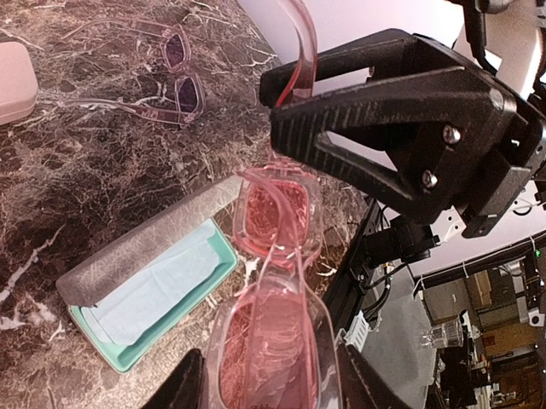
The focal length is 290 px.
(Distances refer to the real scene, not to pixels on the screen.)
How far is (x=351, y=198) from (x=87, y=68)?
1.718ft

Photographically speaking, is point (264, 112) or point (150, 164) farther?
point (264, 112)

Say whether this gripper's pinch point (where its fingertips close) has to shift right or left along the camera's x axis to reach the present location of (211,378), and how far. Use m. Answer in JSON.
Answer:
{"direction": "left", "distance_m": 0.018}

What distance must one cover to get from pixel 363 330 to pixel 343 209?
0.751 ft

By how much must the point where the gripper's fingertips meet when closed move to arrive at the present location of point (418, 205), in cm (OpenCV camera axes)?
(5.9, -5.4, 1.4)

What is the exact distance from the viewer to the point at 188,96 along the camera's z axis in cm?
34.6

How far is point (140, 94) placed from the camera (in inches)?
11.33

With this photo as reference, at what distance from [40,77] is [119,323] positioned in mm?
234

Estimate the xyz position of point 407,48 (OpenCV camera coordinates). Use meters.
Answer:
(0.068, -0.076, 0.115)

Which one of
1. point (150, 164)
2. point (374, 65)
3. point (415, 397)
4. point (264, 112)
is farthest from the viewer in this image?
point (415, 397)

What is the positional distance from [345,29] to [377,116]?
25.45 inches

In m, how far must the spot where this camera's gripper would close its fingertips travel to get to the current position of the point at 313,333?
0.02

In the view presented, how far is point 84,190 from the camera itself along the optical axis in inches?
8.27

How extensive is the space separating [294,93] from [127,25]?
32.6cm

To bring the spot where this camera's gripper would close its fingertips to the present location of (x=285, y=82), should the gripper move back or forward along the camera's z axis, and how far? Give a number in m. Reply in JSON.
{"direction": "forward", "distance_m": 0.029}

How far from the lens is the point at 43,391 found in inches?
5.06

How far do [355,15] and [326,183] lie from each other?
1.348 feet

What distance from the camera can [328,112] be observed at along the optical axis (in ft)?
0.29

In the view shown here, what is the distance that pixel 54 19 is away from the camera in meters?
0.22

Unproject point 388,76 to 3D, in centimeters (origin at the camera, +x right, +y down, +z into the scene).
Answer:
(6.1, -6.4, 12.6)

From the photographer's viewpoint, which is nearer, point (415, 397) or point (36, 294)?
point (36, 294)

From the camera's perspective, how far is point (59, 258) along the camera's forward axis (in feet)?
0.58

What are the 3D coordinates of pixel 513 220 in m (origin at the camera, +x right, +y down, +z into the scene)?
(0.618, 0.036, 0.550)

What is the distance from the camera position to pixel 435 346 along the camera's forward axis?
670 millimetres

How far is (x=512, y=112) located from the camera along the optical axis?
7.4 centimetres

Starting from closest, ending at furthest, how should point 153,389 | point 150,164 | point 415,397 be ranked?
point 153,389 < point 150,164 < point 415,397
